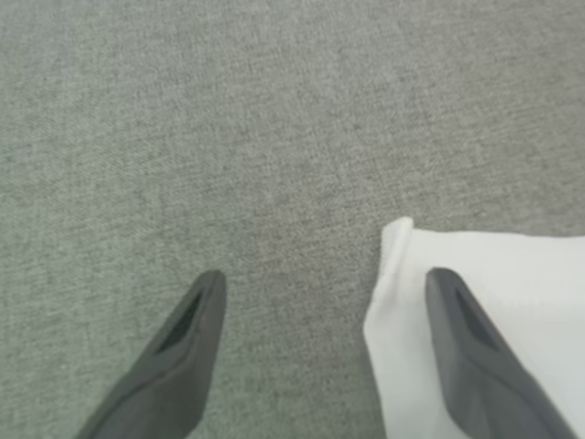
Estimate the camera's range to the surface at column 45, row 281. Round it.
11 cm, roughly.
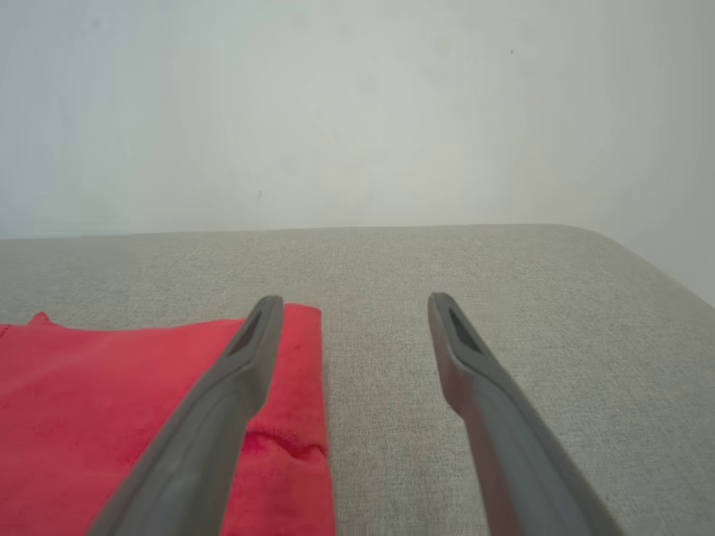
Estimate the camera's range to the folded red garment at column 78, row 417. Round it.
17 cm, roughly.
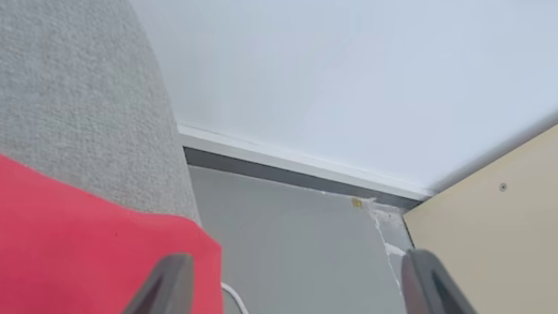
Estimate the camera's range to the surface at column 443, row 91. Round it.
72 cm, roughly.
